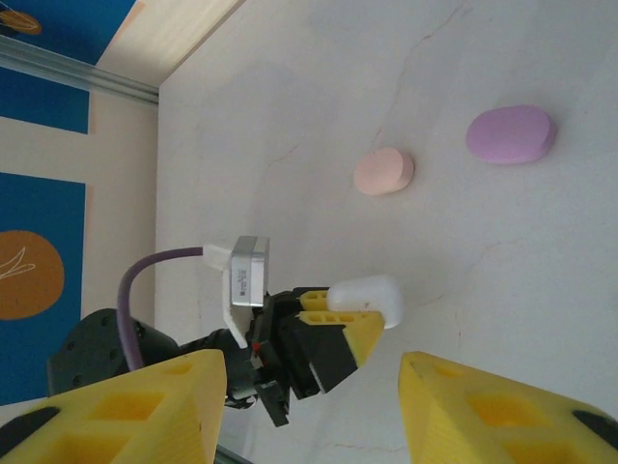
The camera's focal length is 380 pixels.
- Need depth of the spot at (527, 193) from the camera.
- 289 mm
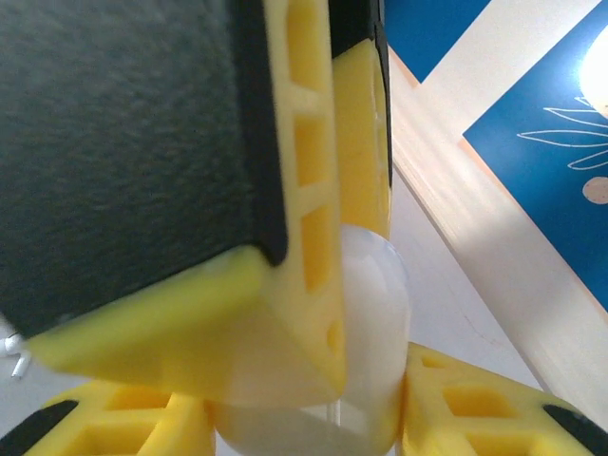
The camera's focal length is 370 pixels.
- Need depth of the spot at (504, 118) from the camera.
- 556 mm
